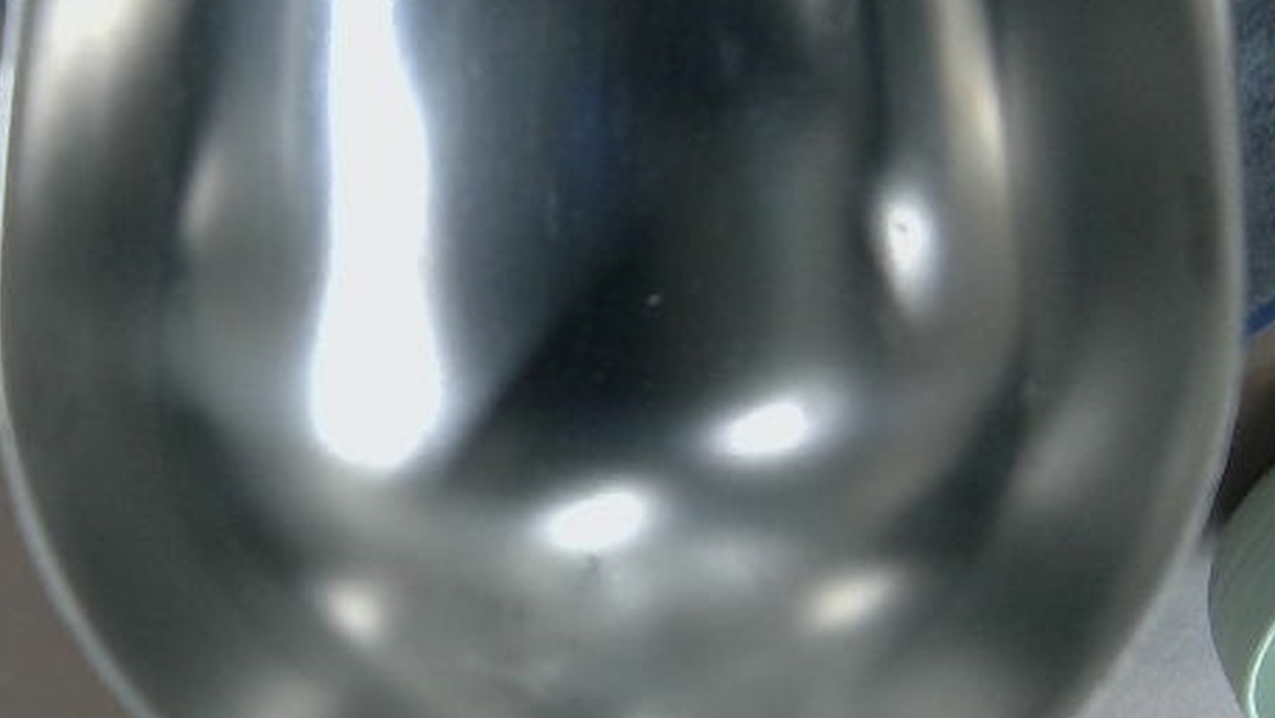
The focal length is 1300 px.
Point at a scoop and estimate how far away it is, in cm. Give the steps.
Location: (615, 256)
Endpoints: (7, 451), (1217, 451)
Apparent size = 1217 − 7 = 1210 px
Physical size ≈ 13.5 cm
Depth = focal length × physical size / apparent size = 1300 × 13.5 / 1210 = 14.5 cm
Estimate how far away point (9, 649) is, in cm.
37.2
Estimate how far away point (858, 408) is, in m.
0.134
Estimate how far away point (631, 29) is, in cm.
13.6
